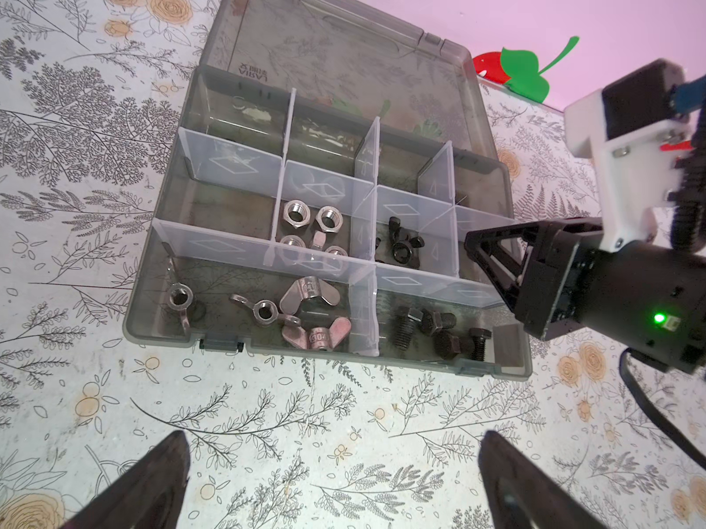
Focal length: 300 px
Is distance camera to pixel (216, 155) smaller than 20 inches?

yes

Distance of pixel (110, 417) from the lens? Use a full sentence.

From the lens, pixel (110, 417) is about 182 millimeters away.

